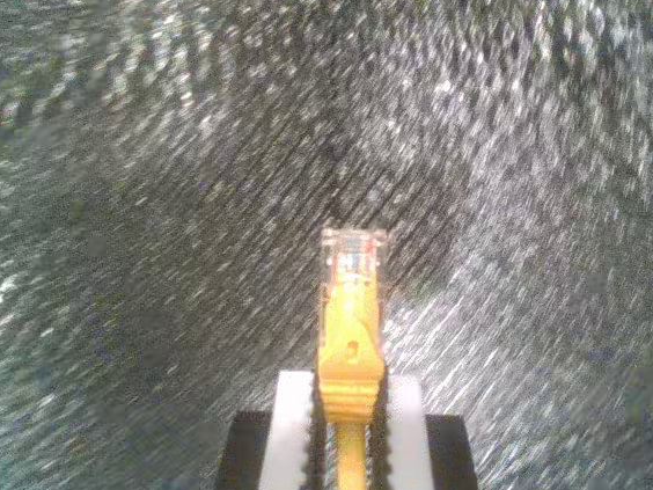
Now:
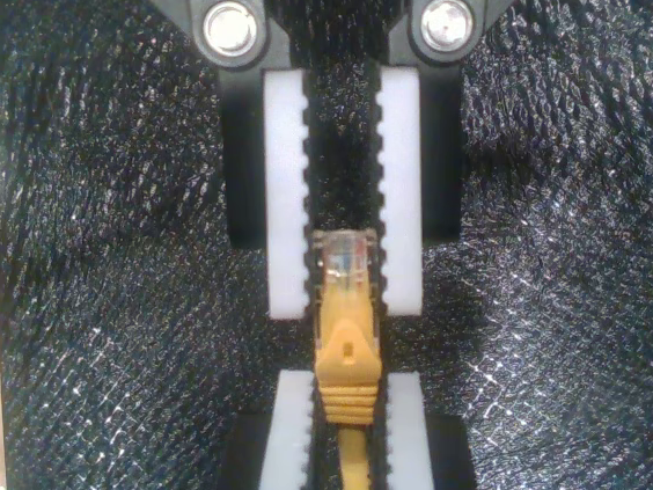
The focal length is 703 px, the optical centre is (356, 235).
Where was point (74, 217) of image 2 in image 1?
out of view
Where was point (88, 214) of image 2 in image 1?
out of view
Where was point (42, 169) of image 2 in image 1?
out of view
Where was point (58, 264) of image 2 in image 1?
out of view
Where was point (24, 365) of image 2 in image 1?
out of view
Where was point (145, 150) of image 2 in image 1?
out of view
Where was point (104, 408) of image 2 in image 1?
out of view
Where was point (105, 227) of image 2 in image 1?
out of view
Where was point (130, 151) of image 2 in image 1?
out of view
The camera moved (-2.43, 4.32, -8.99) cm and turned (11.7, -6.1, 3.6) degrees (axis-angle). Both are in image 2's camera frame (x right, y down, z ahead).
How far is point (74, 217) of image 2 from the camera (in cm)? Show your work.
Match in image 1: out of view, so can't triangulate
Estimated depth ≈ 41.5 cm
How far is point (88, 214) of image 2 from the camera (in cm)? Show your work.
Match in image 1: out of view, so can't triangulate
Estimated depth ≈ 41.4 cm
